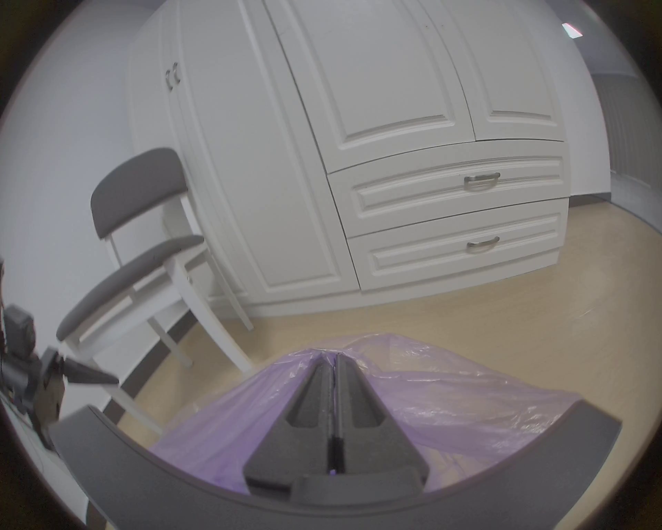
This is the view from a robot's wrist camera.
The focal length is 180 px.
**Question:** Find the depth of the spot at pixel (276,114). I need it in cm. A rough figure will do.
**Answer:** ~37 cm

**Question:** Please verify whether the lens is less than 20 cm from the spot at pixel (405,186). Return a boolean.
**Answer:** false

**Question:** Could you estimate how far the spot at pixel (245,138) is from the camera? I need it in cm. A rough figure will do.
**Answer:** ~41 cm

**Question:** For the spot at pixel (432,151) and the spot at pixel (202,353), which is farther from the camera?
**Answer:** the spot at pixel (202,353)

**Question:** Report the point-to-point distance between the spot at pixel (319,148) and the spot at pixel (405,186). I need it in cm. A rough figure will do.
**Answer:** ~24 cm

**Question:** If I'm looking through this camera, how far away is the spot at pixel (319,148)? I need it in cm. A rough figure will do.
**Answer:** ~40 cm

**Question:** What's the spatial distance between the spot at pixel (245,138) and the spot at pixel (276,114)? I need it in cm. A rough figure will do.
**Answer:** ~11 cm

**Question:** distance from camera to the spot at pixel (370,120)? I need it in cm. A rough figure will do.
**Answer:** ~35 cm

